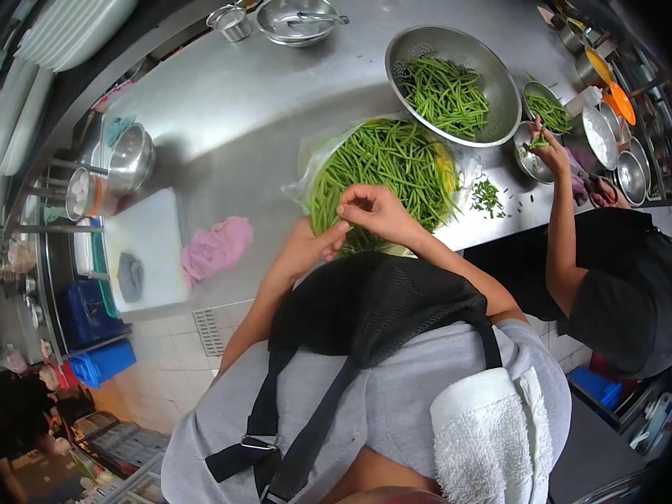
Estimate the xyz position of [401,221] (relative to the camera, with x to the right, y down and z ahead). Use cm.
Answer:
(9.6, -4.5, 36.8)

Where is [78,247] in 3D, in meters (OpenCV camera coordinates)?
(-2.326, -0.054, 1.473)

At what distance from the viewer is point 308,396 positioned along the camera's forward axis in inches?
7.38

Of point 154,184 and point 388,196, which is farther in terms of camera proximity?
point 154,184

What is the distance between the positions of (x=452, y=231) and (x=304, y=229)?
379 mm

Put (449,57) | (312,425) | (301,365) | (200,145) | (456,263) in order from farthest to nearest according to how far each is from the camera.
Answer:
1. (200,145)
2. (449,57)
3. (456,263)
4. (301,365)
5. (312,425)

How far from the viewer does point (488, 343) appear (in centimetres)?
18.4

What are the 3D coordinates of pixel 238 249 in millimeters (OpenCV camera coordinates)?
(-251, -6, 633)

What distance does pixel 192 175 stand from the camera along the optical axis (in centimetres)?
66.2

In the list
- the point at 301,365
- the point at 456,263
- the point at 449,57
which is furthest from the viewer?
the point at 449,57

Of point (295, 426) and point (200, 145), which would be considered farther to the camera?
point (200, 145)

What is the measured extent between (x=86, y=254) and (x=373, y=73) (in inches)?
95.91

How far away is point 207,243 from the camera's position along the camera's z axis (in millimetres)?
628

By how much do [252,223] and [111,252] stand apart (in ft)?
1.993

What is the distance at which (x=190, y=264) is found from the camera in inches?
24.40

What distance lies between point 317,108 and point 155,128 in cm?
63.4

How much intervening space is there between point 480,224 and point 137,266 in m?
1.015

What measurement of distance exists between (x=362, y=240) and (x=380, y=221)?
0.184 meters

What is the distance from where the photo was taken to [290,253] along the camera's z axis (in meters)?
0.388

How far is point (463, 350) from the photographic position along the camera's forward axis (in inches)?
7.43

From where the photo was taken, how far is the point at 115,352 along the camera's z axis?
5.291 ft

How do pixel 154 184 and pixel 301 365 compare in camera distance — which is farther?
pixel 154 184

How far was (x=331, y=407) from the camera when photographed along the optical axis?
169 millimetres
